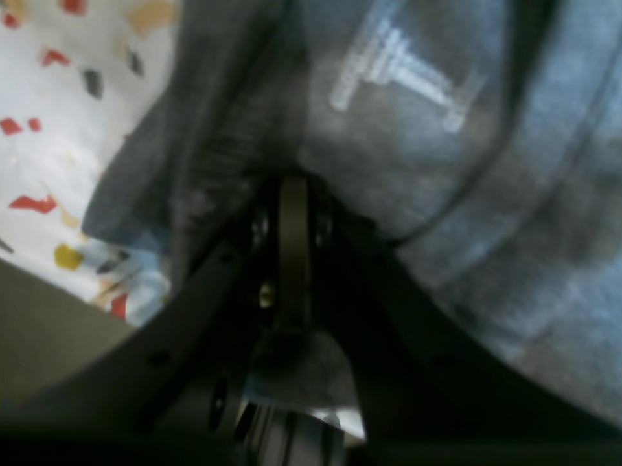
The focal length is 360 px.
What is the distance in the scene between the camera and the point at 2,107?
0.462 ft

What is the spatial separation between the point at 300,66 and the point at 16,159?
13.6cm

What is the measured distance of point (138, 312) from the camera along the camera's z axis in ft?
0.559

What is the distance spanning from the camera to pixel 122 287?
16.6cm

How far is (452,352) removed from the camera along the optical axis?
0.197 feet

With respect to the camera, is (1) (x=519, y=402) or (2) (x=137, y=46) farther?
(2) (x=137, y=46)

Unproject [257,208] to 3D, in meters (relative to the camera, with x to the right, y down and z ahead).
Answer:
(-0.015, -0.007, 0.099)

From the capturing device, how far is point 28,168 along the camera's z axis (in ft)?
0.498

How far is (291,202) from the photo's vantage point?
0.097 m

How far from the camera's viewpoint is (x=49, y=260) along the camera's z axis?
6.48 inches

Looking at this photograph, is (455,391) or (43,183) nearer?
(455,391)

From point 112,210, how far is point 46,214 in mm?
59

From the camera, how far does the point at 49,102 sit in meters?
0.138

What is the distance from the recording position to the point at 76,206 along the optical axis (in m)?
0.156

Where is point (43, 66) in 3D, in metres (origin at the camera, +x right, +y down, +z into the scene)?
(-0.103, -0.064, 0.132)

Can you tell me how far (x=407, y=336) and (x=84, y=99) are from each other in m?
0.146

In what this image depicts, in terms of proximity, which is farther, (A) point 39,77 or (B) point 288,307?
(A) point 39,77

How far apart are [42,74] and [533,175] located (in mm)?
178

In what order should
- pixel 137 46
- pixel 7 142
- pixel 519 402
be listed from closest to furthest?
pixel 519 402 < pixel 137 46 < pixel 7 142

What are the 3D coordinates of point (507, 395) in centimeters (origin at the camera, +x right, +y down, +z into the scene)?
(2.9, 2.4, 5.3)

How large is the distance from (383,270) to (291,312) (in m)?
0.030

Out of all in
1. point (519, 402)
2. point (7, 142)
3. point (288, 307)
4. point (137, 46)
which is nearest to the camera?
point (519, 402)

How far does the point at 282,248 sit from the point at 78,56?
112 mm
